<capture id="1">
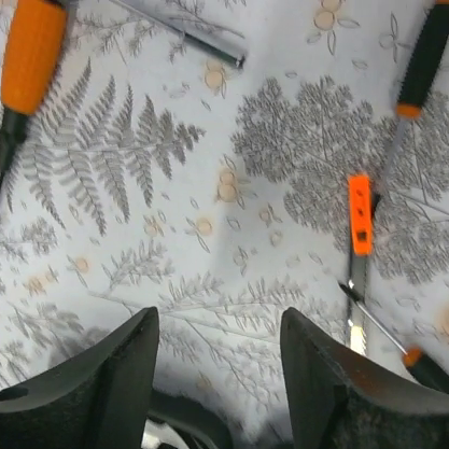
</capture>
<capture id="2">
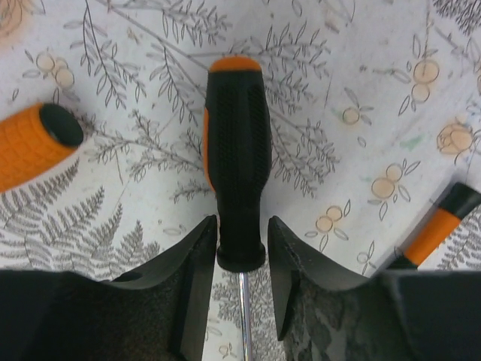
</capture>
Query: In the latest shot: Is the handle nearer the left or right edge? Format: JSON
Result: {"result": "left"}
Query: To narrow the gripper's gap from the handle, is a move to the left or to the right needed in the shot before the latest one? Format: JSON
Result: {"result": "right"}
